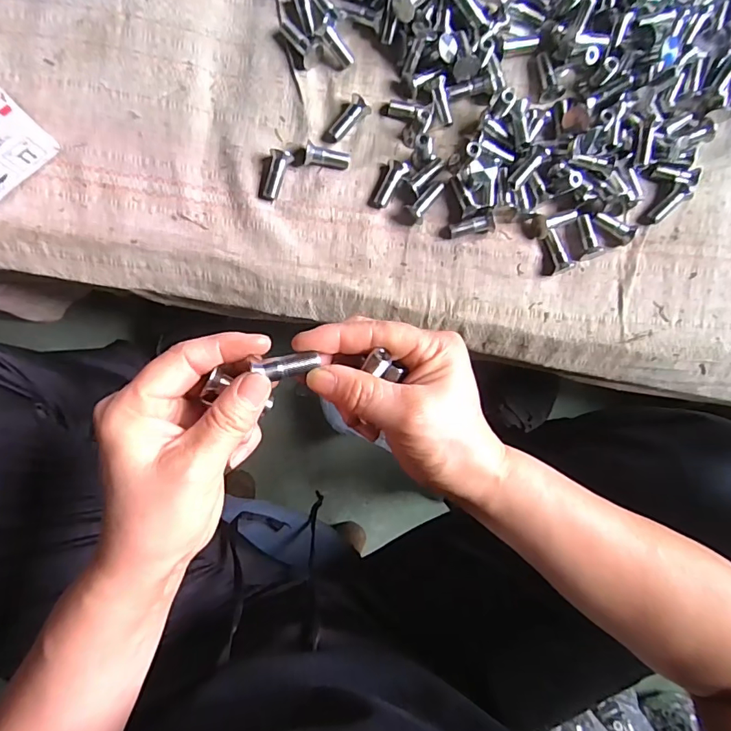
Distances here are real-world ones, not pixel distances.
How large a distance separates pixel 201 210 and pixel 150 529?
0.256 metres

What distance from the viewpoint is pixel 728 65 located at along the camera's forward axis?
387 mm

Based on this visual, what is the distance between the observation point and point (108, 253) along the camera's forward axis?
36.6 cm

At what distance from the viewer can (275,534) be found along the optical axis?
51.0cm

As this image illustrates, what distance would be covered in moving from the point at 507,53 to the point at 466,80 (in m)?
0.046

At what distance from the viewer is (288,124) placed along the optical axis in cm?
37.8

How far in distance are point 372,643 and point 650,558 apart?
190mm

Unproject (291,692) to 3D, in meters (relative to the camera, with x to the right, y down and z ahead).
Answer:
(-0.044, 0.195, 0.285)

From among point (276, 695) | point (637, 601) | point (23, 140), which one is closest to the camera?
point (637, 601)

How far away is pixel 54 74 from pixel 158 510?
0.354 metres

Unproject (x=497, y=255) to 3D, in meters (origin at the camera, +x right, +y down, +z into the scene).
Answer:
(0.107, -0.090, 0.389)

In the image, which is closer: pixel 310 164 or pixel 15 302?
pixel 310 164

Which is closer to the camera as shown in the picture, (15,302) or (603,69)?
(603,69)

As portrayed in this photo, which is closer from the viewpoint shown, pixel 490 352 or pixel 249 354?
pixel 249 354

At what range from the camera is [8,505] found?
0.977ft

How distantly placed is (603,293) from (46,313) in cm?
62.9

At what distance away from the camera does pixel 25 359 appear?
35.2cm

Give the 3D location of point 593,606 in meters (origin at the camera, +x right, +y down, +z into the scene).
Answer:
(0.122, 0.129, 0.256)

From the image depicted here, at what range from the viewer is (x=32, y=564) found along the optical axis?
0.979ft

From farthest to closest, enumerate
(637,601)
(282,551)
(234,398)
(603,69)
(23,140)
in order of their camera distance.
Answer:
(282,551), (603,69), (23,140), (637,601), (234,398)

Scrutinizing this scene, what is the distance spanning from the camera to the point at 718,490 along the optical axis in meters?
0.285

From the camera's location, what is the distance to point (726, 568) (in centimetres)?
25.2

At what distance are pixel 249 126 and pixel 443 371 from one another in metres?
0.269
